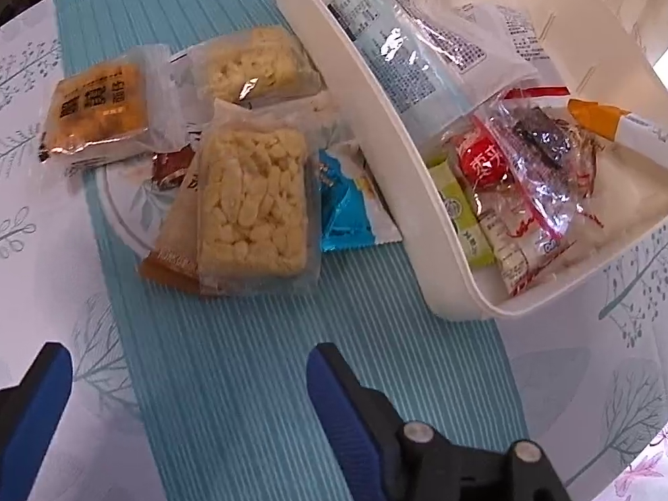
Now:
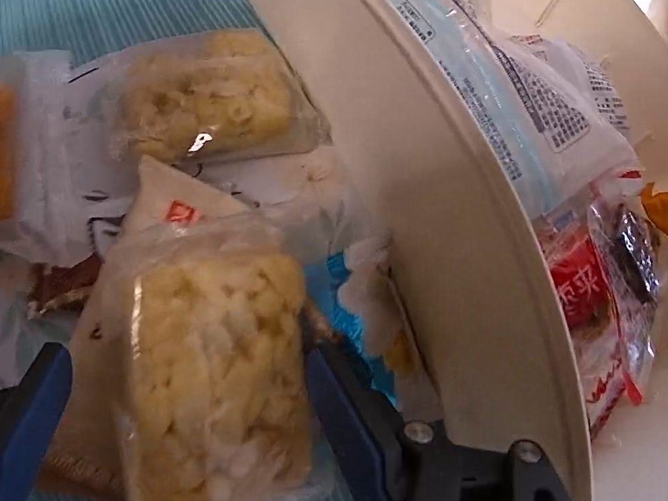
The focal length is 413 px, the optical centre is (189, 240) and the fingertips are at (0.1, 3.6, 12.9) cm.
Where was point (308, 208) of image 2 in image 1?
[314, 125]
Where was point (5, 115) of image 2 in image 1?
[136, 78]
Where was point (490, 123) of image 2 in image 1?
[411, 65]
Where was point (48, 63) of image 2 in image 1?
[157, 51]
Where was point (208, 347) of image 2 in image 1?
[242, 166]
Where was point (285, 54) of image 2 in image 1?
[299, 37]
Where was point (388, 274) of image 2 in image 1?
[358, 151]
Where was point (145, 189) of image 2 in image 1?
[217, 114]
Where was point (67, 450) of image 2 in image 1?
[171, 250]
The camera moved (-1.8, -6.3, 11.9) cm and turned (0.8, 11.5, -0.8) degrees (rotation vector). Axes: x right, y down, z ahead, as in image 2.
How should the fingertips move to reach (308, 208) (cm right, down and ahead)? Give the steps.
Match in image 1: (314, 125)
Lens distortion: too large to triangulate
Depth: about 16.9 cm
Right of the camera = (x - centre x) * depth / focal length = (308 - 189) * 16.9 / 413 = 4.9 cm
Down from the camera = (y - centre y) * depth / focal length = (208 - 240) * 16.9 / 413 = -1.3 cm
From the fingertips = (right, down, depth) - fingertips = (4.9, -1.3, 16.9) - (0.1, 3.6, 12.9) = (4.8, -4.9, 4.0) cm
Is that point where the fingertips would close? no
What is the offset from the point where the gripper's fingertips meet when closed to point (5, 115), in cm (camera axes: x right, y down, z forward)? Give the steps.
Match in image 1: (136, 78)
Lens distortion: too large to triangulate
Depth: about 14.7 cm
Right of the camera: about -7.3 cm
Down from the camera: about -4.9 cm
From the fingertips = (right, down, depth) - fingertips = (-7.3, -4.9, 14.7) - (0.1, 3.6, 12.9) = (-7.4, -8.5, 1.8) cm
Is that point where the fingertips would close? no
